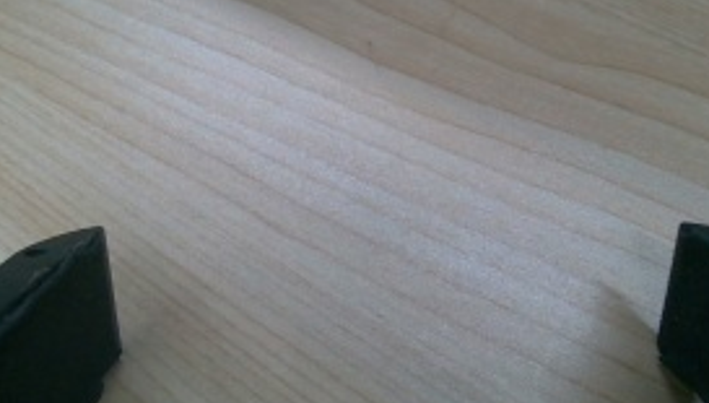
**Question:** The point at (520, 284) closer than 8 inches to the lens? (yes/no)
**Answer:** Yes

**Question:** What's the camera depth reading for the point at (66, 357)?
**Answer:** About 2.7 inches

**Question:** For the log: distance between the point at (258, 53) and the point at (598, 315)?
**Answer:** About 3.5 inches

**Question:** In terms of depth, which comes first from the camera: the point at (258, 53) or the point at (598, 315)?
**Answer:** The point at (598, 315)

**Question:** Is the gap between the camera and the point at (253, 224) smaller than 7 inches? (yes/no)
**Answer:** Yes

